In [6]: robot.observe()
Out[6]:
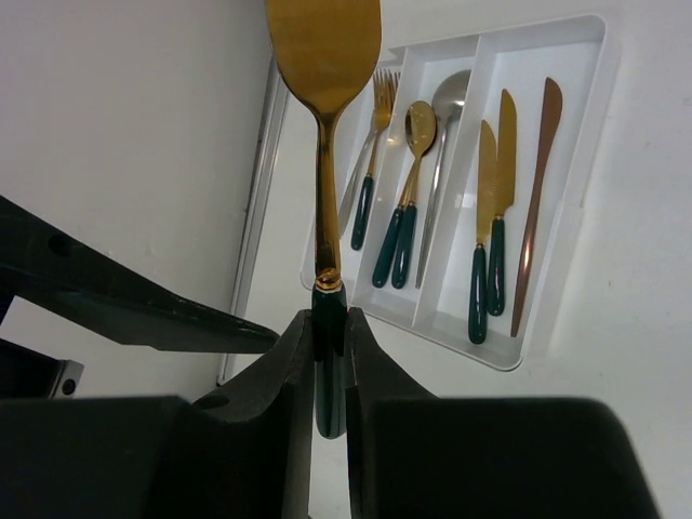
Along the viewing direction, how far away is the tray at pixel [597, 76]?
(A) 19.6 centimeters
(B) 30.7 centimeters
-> (B)
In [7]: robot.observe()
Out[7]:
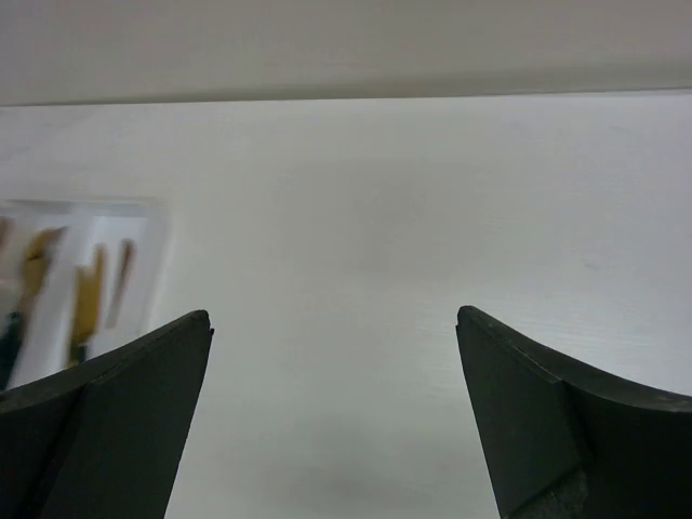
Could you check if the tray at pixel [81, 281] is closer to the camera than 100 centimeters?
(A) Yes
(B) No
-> (A)
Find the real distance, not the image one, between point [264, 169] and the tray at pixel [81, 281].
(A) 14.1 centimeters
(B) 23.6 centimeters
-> (B)
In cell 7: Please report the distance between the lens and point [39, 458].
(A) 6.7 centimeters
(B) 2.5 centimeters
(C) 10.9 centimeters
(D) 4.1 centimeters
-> (A)
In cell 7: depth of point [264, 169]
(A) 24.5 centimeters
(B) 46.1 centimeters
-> (B)
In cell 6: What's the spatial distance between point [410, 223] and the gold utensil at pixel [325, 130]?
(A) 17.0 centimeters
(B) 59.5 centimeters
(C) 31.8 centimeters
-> (C)
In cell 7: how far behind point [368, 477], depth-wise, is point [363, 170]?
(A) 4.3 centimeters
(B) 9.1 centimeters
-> (B)
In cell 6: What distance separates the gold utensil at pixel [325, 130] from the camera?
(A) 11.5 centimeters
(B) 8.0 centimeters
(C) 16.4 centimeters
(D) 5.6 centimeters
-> (A)
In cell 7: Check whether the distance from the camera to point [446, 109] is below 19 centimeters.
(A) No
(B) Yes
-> (A)
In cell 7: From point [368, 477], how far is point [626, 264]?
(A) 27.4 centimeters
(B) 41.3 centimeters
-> (A)
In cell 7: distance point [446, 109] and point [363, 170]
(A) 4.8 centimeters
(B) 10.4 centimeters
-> (B)
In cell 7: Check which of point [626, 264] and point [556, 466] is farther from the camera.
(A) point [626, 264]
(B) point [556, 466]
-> (A)
